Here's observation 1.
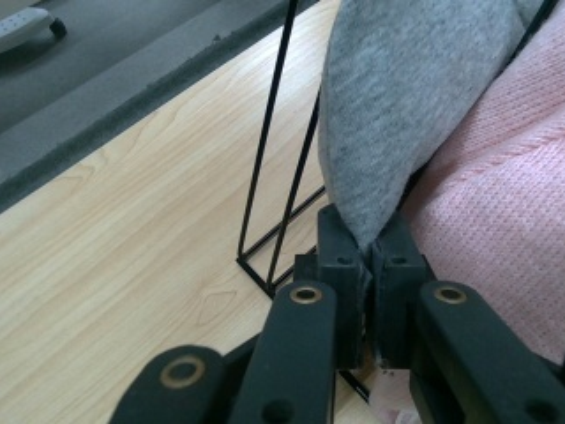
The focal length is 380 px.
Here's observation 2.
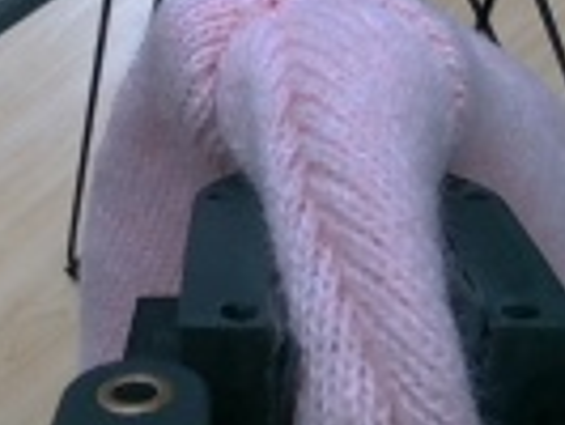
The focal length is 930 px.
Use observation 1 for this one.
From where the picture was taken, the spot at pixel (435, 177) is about 3.8 inches away.
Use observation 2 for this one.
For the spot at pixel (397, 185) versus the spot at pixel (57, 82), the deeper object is the spot at pixel (57, 82).
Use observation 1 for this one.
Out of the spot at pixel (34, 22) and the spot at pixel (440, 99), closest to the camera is the spot at pixel (440, 99).
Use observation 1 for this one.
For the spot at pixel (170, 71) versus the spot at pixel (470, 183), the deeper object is the spot at pixel (170, 71).
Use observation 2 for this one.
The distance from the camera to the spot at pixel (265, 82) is 4.0 inches.
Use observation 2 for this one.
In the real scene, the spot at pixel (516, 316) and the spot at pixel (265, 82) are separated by 1.5 inches, point to point.
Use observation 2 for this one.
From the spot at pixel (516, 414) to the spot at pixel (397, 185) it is 1.0 inches.
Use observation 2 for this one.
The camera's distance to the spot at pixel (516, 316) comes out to 3.3 inches.
